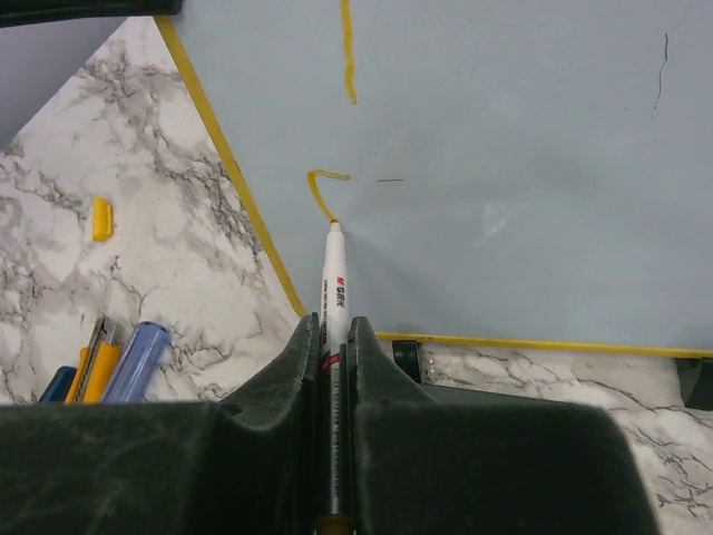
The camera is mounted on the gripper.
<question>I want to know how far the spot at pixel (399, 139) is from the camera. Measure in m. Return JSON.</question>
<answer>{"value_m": 0.161}</answer>
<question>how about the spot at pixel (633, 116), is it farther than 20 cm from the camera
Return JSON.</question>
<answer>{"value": false}</answer>
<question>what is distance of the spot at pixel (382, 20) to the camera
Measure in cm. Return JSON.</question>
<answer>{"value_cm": 13.6}</answer>
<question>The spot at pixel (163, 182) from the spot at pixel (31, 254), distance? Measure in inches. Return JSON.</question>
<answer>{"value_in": 5.5}</answer>
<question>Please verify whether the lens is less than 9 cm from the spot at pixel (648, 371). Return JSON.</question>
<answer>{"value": false}</answer>
